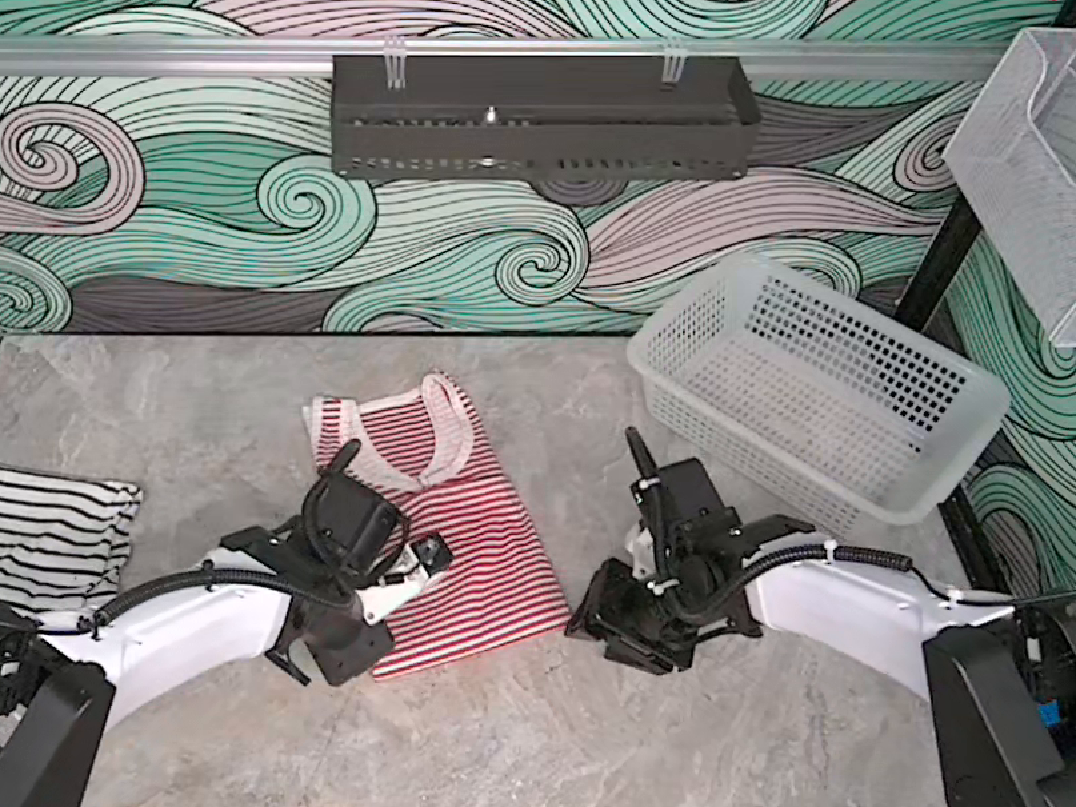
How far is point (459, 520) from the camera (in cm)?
102.7
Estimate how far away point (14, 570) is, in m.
0.994
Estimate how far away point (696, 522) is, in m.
0.763
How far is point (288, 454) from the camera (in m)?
1.123
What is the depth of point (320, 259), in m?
1.181
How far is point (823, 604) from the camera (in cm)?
61.1
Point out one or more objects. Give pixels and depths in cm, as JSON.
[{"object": "white plastic laundry basket", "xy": [830, 395], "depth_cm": 116.7}]
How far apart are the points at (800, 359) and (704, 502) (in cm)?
50.0
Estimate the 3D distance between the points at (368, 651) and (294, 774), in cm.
15.9
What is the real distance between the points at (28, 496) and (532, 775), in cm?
61.1
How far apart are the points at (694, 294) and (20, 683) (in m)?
0.895
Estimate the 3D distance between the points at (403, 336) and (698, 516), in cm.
55.9
